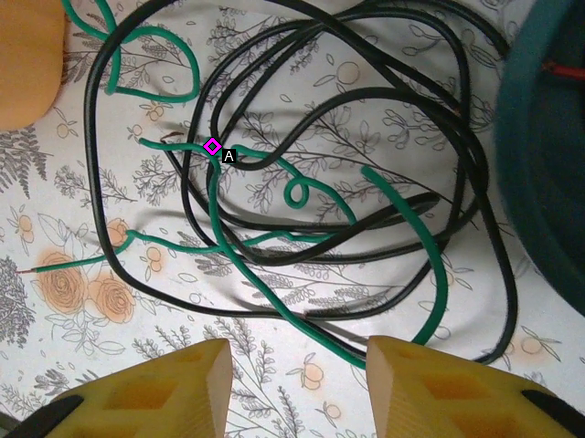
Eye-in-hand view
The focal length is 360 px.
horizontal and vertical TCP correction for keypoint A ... 3.8 centimetres to the left, 3.3 centimetres up
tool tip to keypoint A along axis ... 9.2 centimetres
